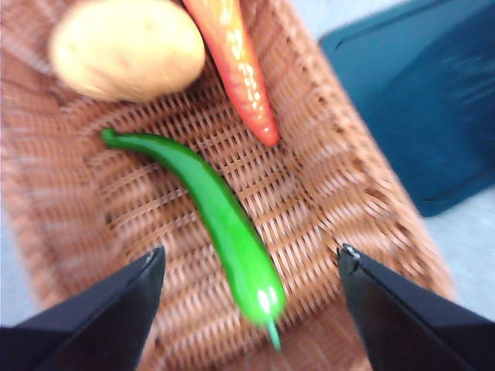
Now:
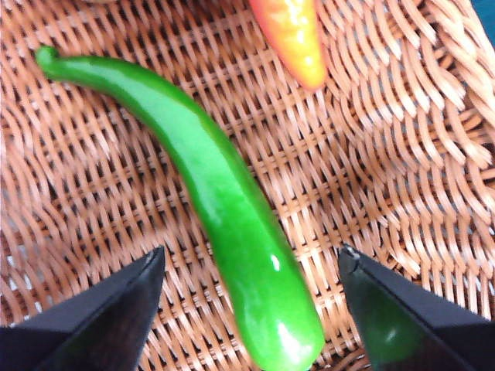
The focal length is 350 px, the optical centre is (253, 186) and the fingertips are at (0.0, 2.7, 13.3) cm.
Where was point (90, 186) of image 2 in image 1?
[132, 213]
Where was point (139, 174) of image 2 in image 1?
[164, 203]
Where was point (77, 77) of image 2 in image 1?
[128, 146]
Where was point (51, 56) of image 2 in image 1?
[111, 134]
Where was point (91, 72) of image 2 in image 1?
[137, 142]
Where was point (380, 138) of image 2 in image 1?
[313, 174]
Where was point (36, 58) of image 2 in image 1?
[101, 135]
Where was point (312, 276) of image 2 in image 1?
[278, 264]
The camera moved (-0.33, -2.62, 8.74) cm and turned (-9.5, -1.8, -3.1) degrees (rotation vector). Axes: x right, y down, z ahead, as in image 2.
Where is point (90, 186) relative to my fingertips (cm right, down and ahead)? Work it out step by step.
Match in image 1: (132, 213)
Lens distortion: small
With the camera's turn undone = (132, 213) rotated by (9.5, 1.8, 3.1) degrees = (144, 149)
Disparity in x = 144 - 90 = 54 px
Pixels from centre = 144 - 253 = -109 px
Depth = (focal length * move right - pixels from centre * move ahead) / disparity = (350 * (-0.33) - (-109) * 8.74) / 54 = (-115.5 - (-952.66)) / 54 = 837.16 / 54 = 15.5 cm
Right of the camera = (x - centre x) * depth / focal length = (90 - 253) * 15.5 / 350 = -7.2 cm
Down from the camera = (y - centre y) * depth / focal length = (186 - 186) * 15.5 / 350 = 0.0 cm
Offset = (right, down, depth) - fingertips = (-7.2, 0.0, 15.5) - (0.0, 2.7, 13.3) = (-7.2, -2.7, 2.2) cm
Is that point where the fingertips would close? no
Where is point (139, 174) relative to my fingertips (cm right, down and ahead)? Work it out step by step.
Match in image 1: (164, 203)
Lens distortion: small
With the camera's turn undone = (164, 203) rotated by (9.5, 1.8, 3.1) degrees = (176, 140)
Disparity in x = 176 - 139 = 37 px
Pixels from centre = 176 - 253 = -77 px
Depth = (focal length * move right - pixels from centre * move ahead) / disparity = (350 * (-0.33) - (-77) * 8.74) / 37 = (-115.5 - (-672.98)) / 37 = 557.48 / 37 = 15.1 cm
Right of the camera = (x - centre x) * depth / focal length = (139 - 253) * 15.1 / 350 = -4.9 cm
Down from the camera = (y - centre y) * depth / focal length = (174 - 186) * 15.1 / 350 = -0.5 cm
Offset = (right, down, depth) - fingertips = (-4.9, -0.5, 15.1) - (0.0, 2.7, 13.3) = (-4.9, -3.2, 1.8) cm
Is that point where the fingertips would close? no
